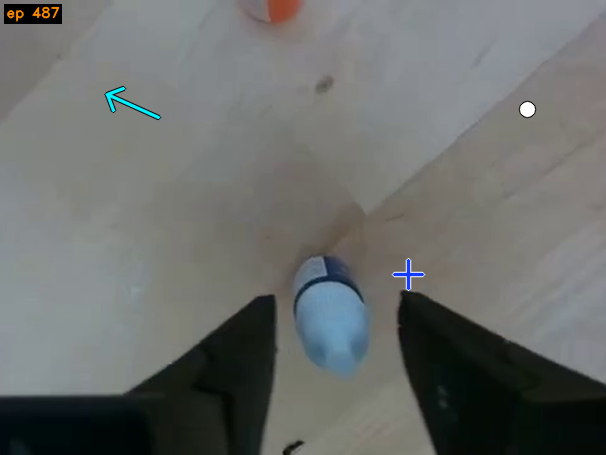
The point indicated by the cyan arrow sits 5 inches from the camera.
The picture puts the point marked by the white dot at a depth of 5 inches.
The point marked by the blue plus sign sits 5 inches from the camera.
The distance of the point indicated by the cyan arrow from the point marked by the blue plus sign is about 4 inches.
